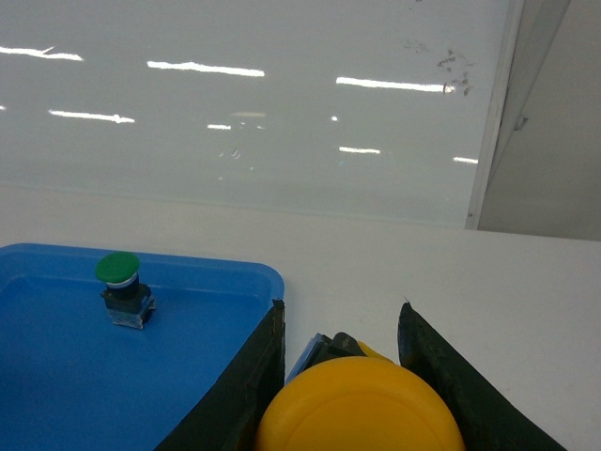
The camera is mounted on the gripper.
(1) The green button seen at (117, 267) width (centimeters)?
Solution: 4cm
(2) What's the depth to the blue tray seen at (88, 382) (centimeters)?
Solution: 33cm
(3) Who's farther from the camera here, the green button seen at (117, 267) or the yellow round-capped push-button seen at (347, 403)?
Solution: The green button
